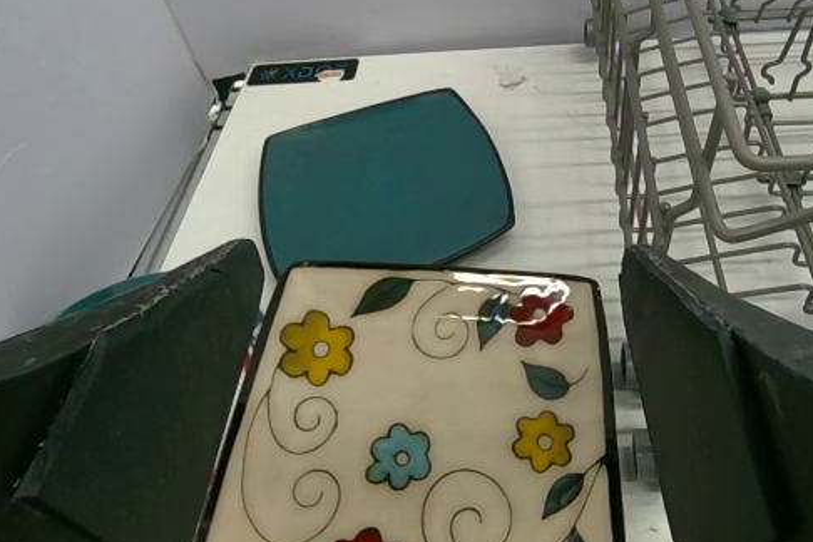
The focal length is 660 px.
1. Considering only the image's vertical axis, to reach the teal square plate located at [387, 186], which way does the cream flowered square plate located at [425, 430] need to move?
up
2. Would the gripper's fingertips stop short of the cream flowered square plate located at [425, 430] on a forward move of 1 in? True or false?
true
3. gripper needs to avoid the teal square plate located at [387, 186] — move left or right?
right
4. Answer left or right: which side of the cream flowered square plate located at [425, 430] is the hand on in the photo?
right
